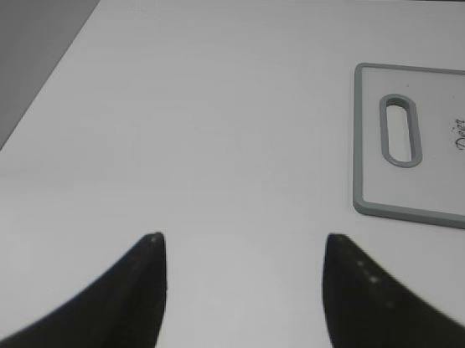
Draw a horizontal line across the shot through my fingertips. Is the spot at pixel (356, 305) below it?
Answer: yes
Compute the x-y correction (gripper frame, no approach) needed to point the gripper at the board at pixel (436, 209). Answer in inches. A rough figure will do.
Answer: right: 7, then down: 4
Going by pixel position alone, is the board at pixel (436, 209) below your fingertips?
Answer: no
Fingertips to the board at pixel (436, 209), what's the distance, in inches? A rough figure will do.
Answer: 13
